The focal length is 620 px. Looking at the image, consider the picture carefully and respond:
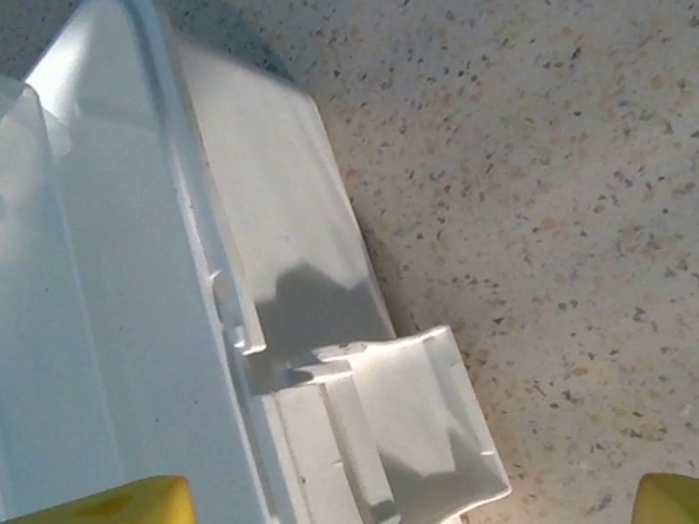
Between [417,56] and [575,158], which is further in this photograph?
[417,56]

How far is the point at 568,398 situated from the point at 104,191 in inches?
5.04

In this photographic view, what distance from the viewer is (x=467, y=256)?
6.90 inches

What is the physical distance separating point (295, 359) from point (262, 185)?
5.0 centimetres

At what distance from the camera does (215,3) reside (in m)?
0.250

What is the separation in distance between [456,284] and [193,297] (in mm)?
77

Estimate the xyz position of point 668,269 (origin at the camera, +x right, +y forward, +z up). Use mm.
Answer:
(76, 142, -2)

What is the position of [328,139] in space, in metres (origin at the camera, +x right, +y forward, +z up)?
(-0.006, 0.210, 0.041)

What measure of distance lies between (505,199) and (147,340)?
0.099 metres

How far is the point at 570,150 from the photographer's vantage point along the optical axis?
0.158m

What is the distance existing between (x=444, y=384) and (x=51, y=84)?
135 mm

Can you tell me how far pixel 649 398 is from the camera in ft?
0.468

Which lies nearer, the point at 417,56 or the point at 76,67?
the point at 76,67

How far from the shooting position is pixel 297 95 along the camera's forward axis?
8.18 inches

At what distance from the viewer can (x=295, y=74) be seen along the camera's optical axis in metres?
0.220

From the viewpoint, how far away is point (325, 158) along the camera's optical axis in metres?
0.202

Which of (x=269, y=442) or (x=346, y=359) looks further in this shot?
(x=346, y=359)

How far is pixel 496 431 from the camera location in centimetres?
16.8

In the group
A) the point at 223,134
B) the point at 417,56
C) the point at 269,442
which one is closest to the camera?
the point at 269,442

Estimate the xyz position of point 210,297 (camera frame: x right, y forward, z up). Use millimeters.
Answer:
(-28, 130, -7)

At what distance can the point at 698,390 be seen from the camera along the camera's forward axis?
0.446 feet

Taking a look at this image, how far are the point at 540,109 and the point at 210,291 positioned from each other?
3.88 inches

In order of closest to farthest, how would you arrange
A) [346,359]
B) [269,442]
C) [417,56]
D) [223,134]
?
[269,442]
[346,359]
[223,134]
[417,56]
